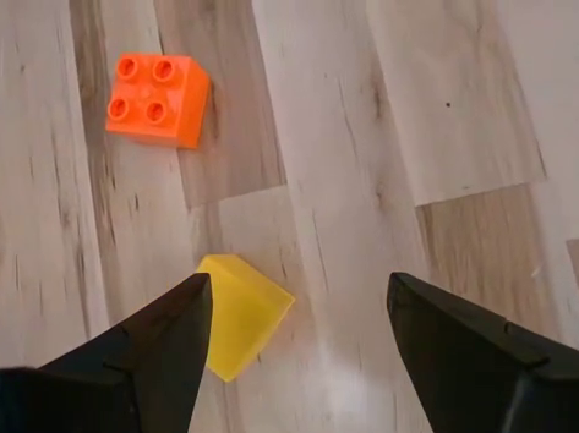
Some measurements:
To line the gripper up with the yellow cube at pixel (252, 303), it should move 0.6 inches to the left and 0.5 inches down.
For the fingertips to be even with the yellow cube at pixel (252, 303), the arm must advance 0.5 inches.
